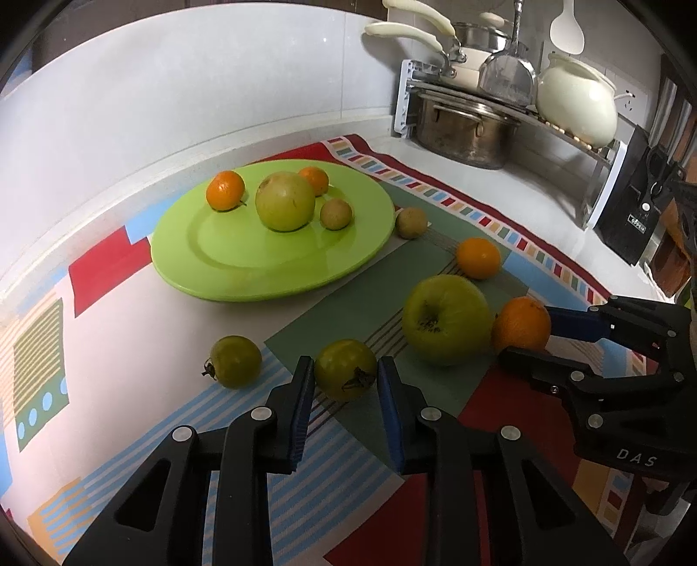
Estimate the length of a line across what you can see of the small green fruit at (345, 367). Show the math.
True size: about 2.8 cm
Endpoints: (345, 339), (345, 401)
Size in the image = 401 - 339 = 62 px
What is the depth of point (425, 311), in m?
0.130
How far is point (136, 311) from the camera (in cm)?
16.1
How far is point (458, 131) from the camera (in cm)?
35.0
